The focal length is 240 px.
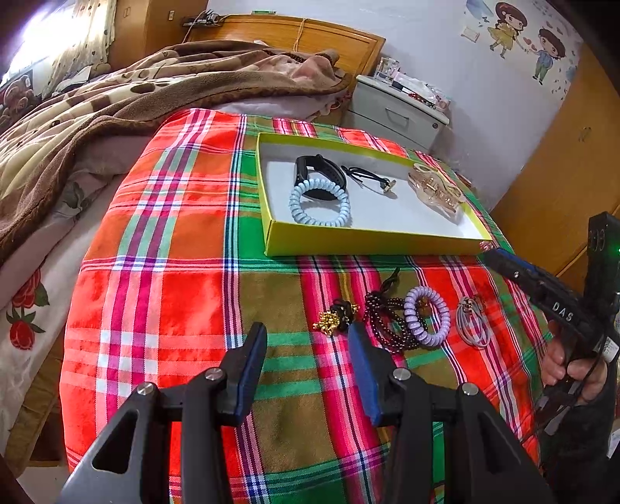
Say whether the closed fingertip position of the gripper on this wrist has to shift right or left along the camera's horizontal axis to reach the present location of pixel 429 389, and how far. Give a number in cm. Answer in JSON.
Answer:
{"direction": "right", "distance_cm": 4.3}

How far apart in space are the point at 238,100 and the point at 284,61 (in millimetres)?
620

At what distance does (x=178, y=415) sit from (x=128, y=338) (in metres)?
0.075

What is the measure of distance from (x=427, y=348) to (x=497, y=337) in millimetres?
116

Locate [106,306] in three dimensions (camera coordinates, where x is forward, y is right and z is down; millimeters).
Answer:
(112, -129, 26)

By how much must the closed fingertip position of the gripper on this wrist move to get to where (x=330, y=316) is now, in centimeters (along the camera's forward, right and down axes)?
(2.2, 1.6, -0.2)

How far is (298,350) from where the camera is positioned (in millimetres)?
138

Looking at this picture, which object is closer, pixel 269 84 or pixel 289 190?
pixel 289 190

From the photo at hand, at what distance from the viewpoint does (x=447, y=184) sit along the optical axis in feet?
0.933

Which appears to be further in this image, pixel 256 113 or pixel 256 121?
pixel 256 113

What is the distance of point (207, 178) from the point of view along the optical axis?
20.7cm

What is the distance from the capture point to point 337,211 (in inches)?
8.73

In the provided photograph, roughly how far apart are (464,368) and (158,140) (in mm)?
420

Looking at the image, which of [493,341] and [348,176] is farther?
[348,176]

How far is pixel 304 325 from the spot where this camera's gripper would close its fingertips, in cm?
1.9

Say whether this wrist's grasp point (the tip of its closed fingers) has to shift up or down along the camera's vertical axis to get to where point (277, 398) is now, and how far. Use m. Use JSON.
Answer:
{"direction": "down", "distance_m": 0.039}

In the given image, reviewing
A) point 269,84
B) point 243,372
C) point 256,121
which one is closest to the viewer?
point 243,372

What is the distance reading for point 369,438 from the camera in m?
0.113

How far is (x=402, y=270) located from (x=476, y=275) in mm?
126

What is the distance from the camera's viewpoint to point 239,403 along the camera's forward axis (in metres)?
0.066

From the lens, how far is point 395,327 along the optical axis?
0.548 ft

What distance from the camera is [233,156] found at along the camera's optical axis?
0.787 ft

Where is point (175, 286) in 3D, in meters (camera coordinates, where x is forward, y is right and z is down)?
(0.137, -0.084, 0.013)

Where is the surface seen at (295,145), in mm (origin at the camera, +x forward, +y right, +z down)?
(249, -12, -139)

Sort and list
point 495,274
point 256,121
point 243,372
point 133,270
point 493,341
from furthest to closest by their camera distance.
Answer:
point 256,121
point 495,274
point 493,341
point 133,270
point 243,372

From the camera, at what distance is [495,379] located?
0.152 m

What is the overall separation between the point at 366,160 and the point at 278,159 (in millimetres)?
116
